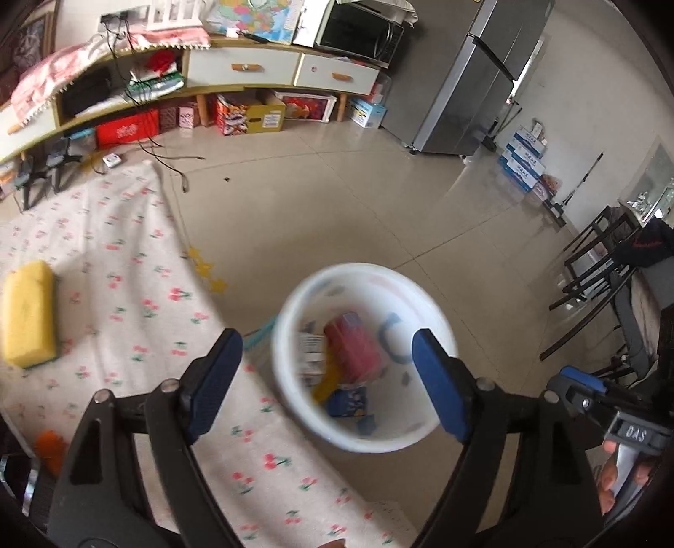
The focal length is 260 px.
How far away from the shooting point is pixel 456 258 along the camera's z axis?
86.2 centimetres

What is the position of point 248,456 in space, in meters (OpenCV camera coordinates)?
(-0.053, 0.130, 0.135)

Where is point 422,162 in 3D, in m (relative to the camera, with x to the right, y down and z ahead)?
(0.542, -0.577, 1.309)

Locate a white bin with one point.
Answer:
(364,358)

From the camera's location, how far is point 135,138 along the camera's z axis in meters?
0.75

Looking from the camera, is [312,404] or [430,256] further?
[430,256]

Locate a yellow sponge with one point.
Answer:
(27, 312)

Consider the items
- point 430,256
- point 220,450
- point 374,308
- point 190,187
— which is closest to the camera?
point 220,450

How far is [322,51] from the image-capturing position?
0.87 meters

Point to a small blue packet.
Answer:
(347, 400)

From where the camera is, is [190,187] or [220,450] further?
[190,187]

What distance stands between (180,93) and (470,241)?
1.30m

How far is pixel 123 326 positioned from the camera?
15.4cm

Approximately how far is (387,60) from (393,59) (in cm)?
19.5

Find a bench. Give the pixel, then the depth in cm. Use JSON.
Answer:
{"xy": [105, 261], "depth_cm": 17.5}

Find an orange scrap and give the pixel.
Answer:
(49, 446)

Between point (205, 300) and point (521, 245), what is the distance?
1544 millimetres

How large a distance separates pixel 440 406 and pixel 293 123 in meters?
1.31

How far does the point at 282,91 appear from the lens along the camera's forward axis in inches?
40.06

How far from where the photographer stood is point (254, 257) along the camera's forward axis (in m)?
0.61

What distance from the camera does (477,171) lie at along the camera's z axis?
1.63 metres

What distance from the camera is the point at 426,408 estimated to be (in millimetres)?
212
